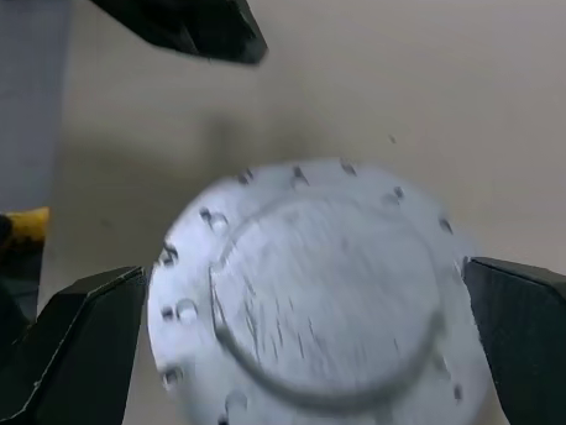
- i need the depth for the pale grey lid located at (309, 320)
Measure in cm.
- approx. 10.9cm
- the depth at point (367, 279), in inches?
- approx. 4.3in
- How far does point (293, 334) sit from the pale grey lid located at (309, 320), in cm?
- approx. 0.5cm
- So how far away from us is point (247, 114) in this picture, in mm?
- approx. 218mm
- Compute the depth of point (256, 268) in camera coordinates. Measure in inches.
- approx. 4.3in
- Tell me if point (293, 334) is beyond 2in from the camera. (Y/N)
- Y
